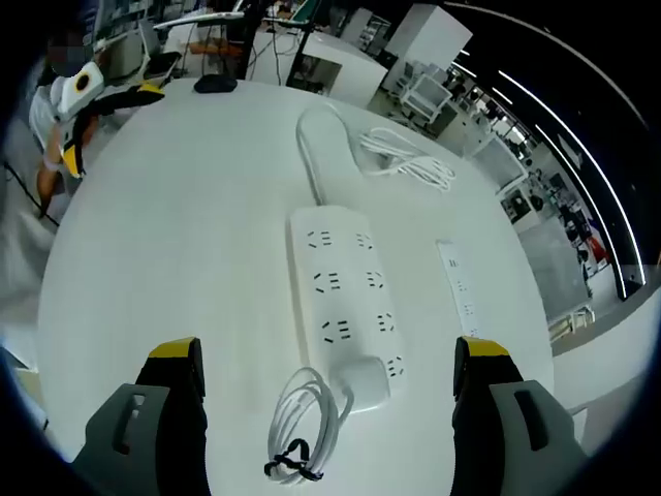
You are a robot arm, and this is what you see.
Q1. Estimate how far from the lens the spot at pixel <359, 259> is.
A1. Depth: 21.4 centimeters.

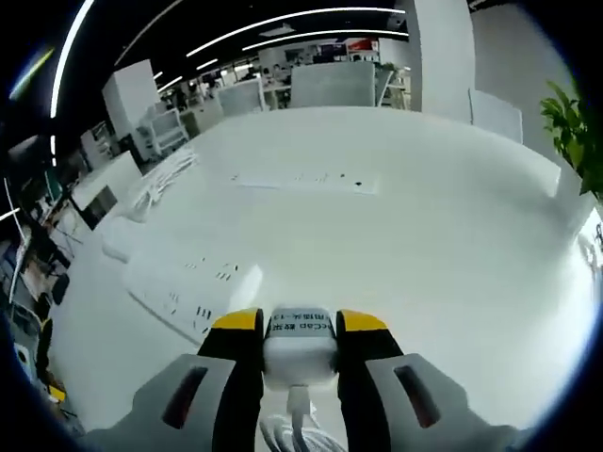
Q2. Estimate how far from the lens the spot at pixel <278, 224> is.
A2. Depth: 25.0 centimeters.

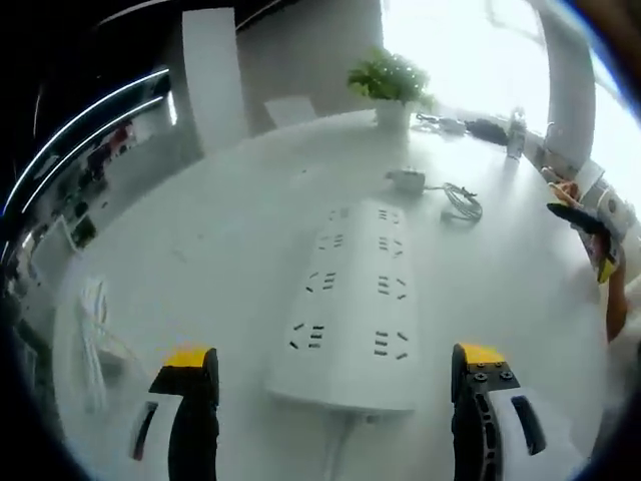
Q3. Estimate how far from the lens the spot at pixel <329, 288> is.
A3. Depth: 14.8 centimeters.

